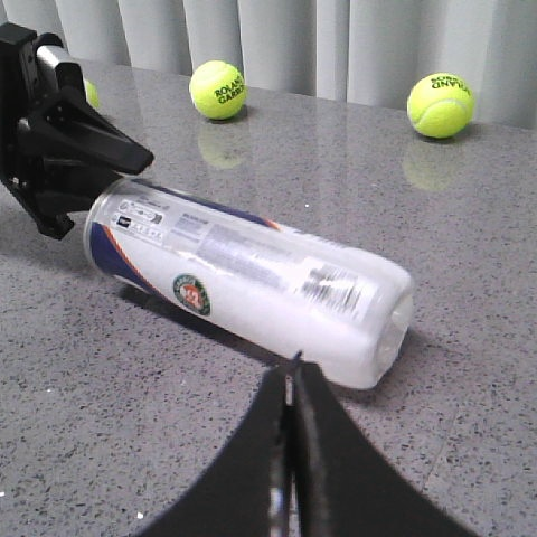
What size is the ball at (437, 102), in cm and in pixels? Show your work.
Real size ≈ 6.6 cm
Opposite edges: (418, 83), (462, 127)
Size in pixels = sqrt((462 - 418)^2 + (127 - 83)^2) = 62 px
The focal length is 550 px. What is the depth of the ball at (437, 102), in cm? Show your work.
Distance from the camera = focal length * real size / size in pixels = 550 * 6.6 / 62 = 58.5 cm
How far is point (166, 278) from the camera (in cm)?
34.0
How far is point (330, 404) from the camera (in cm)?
9.4
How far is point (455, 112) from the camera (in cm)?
57.4
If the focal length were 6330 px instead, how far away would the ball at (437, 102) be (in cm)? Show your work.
Distance from the camera = focal length * real size / size in pixels = 6330 * 6.6 / 62 = 673.8 cm
